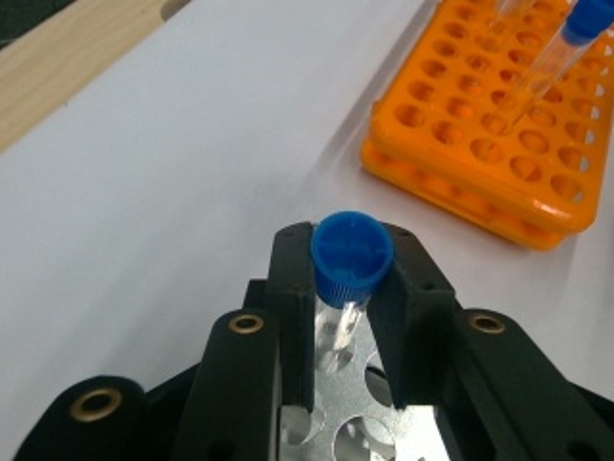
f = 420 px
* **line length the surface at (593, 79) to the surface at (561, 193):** 94 mm
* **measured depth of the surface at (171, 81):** 287 mm
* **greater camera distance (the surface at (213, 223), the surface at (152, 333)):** the surface at (213, 223)
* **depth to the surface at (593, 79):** 260 mm
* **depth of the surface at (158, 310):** 210 mm
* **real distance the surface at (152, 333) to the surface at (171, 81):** 176 mm
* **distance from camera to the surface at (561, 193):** 224 mm
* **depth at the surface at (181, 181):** 248 mm
